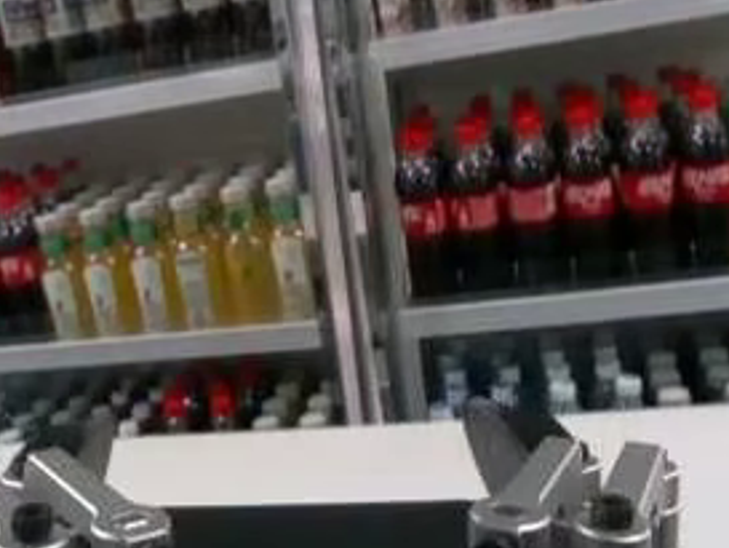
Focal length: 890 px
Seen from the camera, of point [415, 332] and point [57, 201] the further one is point [57, 201].
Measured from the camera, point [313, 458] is 25.8 inches away.
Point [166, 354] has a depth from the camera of 49.8 inches.
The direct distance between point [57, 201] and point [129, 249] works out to 8.0 inches.
